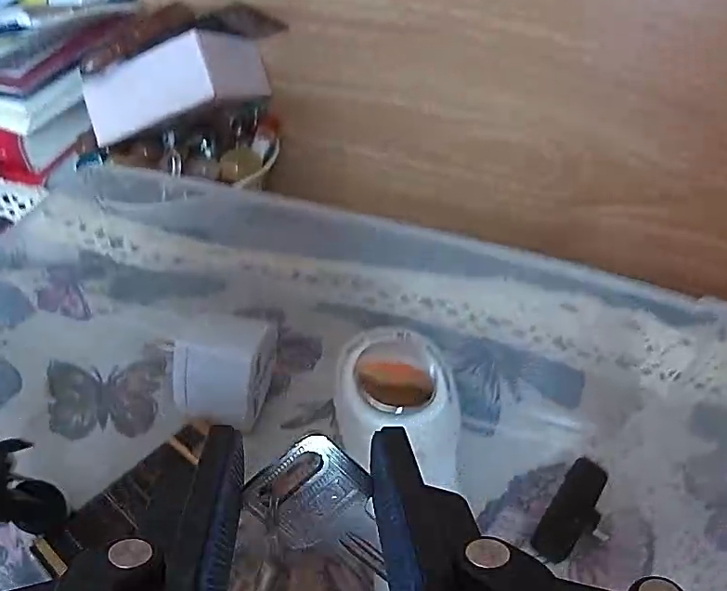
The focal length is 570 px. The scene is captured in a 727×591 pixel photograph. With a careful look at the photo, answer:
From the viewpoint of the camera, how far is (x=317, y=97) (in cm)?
30.6

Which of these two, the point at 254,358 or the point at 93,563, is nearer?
the point at 93,563

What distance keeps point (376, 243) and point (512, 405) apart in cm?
8.8

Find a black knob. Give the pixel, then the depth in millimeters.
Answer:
(573, 510), 188 millimeters

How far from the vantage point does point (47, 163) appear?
0.863ft

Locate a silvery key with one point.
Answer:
[317, 495]

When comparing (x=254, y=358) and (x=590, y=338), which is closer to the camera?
(x=254, y=358)

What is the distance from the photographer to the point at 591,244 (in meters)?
0.312

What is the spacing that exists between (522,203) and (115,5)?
0.249m

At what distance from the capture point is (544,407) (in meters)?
0.231

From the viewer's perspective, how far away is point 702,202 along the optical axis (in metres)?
0.275

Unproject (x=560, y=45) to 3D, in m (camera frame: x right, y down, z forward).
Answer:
(0.099, -0.122, 0.252)

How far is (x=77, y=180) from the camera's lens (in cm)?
20.4

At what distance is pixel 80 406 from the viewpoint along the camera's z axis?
0.208 metres

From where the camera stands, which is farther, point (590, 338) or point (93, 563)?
point (590, 338)

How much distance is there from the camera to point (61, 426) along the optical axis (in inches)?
7.86

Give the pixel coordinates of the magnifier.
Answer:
(396, 397)

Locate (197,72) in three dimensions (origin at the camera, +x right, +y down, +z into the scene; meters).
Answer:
(-0.073, -0.101, 0.237)

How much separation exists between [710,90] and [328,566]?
27.5 centimetres

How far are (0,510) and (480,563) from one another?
0.141 meters
